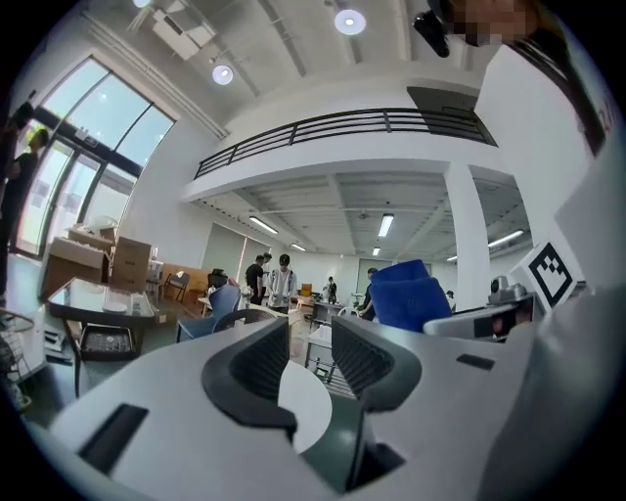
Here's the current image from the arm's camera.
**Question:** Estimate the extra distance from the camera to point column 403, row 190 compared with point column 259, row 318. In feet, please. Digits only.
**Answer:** 3.0

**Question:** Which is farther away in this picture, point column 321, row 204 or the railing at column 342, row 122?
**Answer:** point column 321, row 204

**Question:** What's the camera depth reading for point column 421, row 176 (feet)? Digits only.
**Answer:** 5.6

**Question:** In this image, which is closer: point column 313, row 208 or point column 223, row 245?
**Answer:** point column 313, row 208

